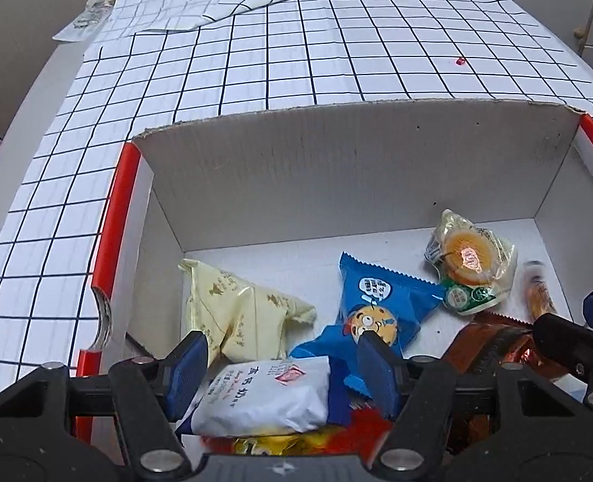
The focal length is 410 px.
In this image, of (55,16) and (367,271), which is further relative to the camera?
(55,16)

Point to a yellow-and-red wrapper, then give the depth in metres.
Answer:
[270, 443], 0.157 metres

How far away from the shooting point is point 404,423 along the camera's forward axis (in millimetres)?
72

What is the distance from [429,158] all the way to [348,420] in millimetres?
156

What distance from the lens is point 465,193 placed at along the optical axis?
260mm

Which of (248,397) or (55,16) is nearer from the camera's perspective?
(248,397)

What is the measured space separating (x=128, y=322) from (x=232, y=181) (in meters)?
0.104

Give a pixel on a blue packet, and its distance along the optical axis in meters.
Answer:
(373, 315), 0.213 meters

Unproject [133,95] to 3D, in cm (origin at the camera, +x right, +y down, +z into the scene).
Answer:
(-18.6, -16.7, 42.4)

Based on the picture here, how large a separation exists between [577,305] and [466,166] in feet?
0.409

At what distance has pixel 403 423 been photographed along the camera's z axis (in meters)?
0.072

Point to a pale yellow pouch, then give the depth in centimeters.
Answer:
(231, 309), 22.1 centimeters

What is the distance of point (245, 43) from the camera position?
0.469m

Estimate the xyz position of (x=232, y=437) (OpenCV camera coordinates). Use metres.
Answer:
(-0.028, 0.086, 0.164)

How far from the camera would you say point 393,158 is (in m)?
0.233

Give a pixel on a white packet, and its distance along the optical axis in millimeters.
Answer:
(264, 396), 167 millimeters

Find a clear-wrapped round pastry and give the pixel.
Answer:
(473, 265)

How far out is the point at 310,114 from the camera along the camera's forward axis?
208 mm

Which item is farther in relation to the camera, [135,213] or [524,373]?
[135,213]

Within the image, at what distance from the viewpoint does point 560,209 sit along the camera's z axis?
0.247 metres

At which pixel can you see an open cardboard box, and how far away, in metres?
[341, 162], 0.234 metres

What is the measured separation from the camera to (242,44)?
1.539 feet

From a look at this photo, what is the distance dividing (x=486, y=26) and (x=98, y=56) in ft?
1.808
